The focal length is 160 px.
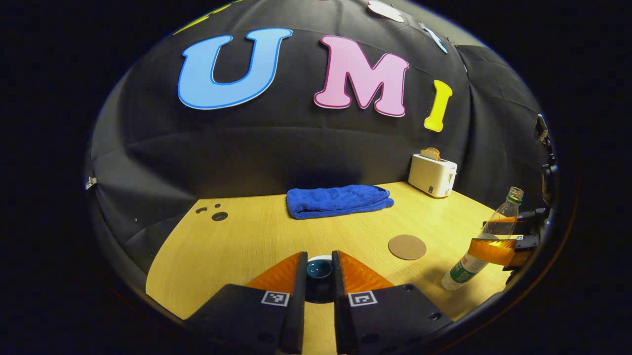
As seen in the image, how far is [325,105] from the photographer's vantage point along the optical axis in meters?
0.396

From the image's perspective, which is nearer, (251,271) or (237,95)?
(251,271)

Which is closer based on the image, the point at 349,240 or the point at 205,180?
the point at 349,240

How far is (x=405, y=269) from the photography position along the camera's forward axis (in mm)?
227

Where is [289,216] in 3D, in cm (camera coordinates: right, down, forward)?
(-7.4, 10.9, 43.6)

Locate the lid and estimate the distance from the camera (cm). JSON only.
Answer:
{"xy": [319, 268], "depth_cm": 11.6}

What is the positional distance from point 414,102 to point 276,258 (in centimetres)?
71.8

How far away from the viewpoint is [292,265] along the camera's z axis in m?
0.111

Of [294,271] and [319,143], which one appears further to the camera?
[319,143]

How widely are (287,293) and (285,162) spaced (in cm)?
44.0

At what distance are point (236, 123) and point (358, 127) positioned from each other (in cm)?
36.5

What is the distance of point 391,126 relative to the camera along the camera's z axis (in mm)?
486

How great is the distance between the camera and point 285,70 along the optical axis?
12.41 inches

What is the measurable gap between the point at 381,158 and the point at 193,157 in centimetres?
65.5

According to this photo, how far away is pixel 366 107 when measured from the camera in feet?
1.384

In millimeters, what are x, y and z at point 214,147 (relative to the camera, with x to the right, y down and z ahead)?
(-296, -118, 383)

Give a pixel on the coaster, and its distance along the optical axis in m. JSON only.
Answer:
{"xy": [407, 246], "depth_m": 0.288}

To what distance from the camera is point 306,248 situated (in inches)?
12.23

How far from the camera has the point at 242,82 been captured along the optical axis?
297 mm
